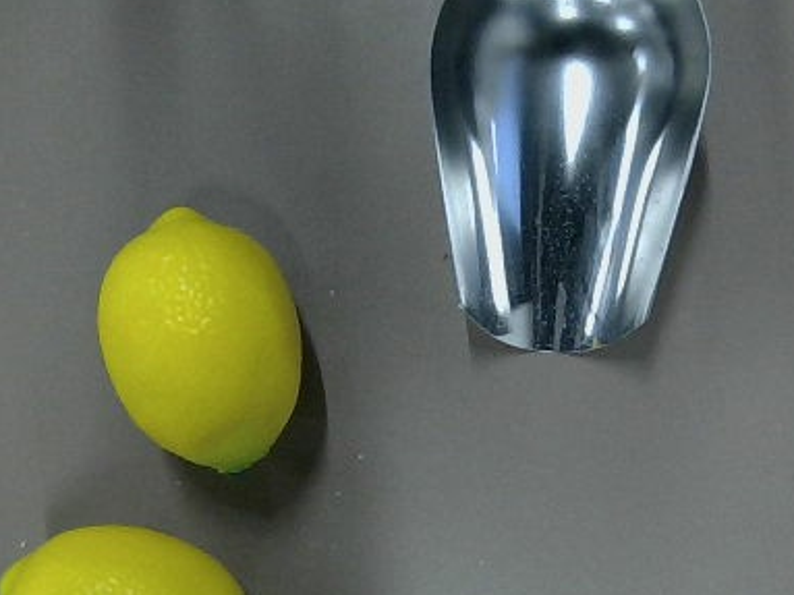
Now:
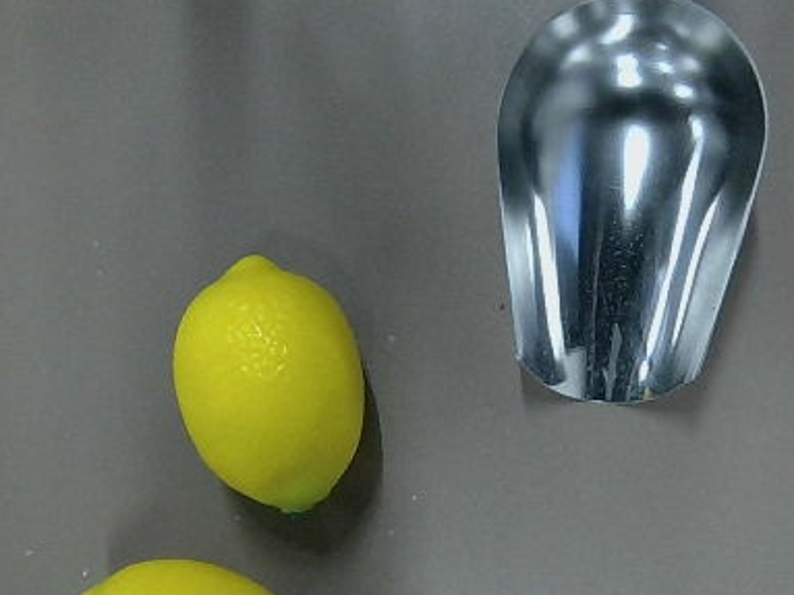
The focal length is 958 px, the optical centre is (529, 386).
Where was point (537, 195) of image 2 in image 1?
[475, 138]
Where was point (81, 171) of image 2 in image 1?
[3, 126]
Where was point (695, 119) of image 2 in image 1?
[639, 53]
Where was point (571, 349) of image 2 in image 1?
[516, 298]
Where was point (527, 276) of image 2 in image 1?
[468, 224]
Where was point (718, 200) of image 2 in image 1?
[663, 137]
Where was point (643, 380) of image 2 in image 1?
[592, 328]
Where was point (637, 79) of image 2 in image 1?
[576, 13]
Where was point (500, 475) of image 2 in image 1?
[449, 431]
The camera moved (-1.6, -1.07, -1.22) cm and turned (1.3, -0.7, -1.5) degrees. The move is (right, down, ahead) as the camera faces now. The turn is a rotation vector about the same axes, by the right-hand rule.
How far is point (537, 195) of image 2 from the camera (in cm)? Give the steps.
In image 1: (475, 138)
Lens distortion: small
Corrected for the turn = (475, 138) rotated by (-1.3, 0.7, 1.5) degrees = (493, 160)
Shift in x = 493 − 537 = -44 px
Pixels from centre = 493 − 529 = -36 px
Depth = (focal length × move right − pixels from centre × move ahead) / shift = (958 × (-1.6) − (-36) × (-1.22)) / (-44) = (-1532.8 − 43.92) / (-44) = -1576.72 / (-44) = 35.8 cm
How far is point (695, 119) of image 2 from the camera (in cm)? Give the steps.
In image 1: (639, 53)
Lens distortion: small
Corrected for the turn = (639, 53) rotated by (-1.3, 0.7, 1.5) degrees = (658, 80)
Shift in y = 80 − 119 = -39 px
Pixels from centre = 80 − 386 = -306 px
Depth = (focal length × move down − pixels from centre × move ahead) / shift = (958 × (-1.07) − (-306) × (-1.22)) / (-39) = (-1025.06 − 373.32) / (-39) = -1398.38 / (-39) = 35.9 cm
